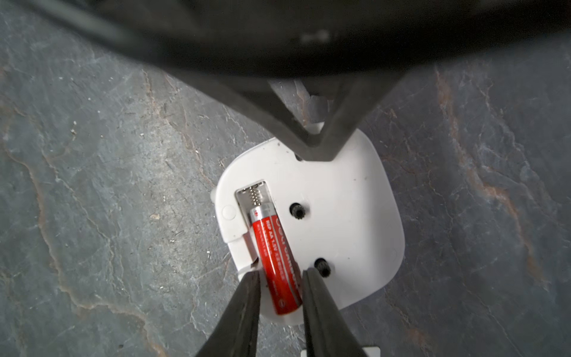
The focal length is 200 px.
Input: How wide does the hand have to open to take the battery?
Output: 16 millimeters
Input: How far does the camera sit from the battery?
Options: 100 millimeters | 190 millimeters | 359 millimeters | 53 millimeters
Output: 100 millimeters
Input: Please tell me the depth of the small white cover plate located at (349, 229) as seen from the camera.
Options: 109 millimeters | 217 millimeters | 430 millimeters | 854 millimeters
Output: 109 millimeters
